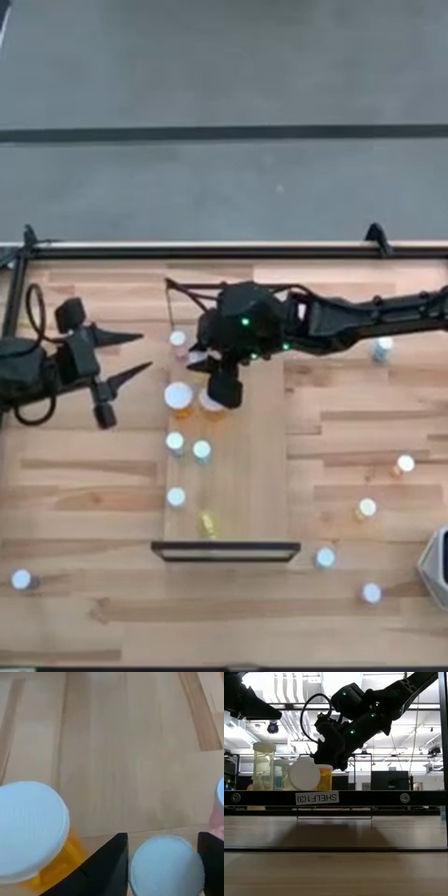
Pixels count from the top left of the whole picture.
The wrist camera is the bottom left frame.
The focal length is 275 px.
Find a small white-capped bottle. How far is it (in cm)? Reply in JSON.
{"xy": [166, 872], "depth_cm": 9.1}
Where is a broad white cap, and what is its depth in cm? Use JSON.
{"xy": [15, 831], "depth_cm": 11.3}
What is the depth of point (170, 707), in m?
0.306
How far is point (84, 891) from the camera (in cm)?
6.2
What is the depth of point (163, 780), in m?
0.256
